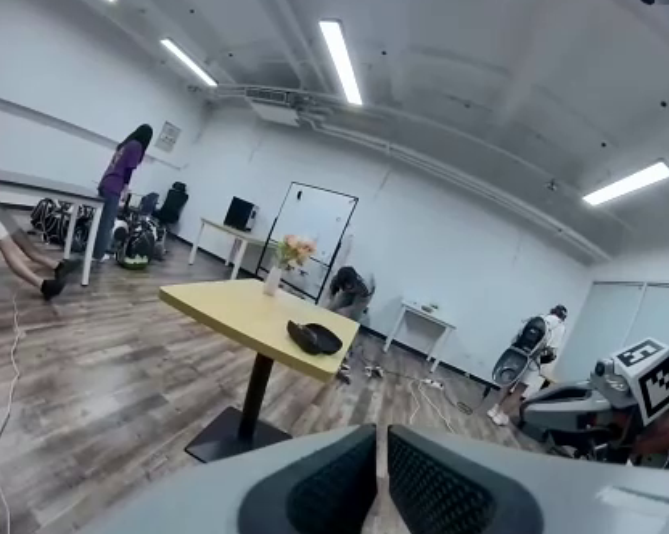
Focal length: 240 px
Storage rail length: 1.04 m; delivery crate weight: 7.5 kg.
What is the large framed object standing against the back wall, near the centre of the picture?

It is a whiteboard on a stand with a dark frame.

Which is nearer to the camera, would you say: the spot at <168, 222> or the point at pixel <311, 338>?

The point at pixel <311, 338>

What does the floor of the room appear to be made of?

The floor appears to be made of wood or wood-effect planks.

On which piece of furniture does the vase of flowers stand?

The vase of flowers stands on the yellow table.

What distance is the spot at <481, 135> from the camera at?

3.32 meters

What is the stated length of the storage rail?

1.04 m

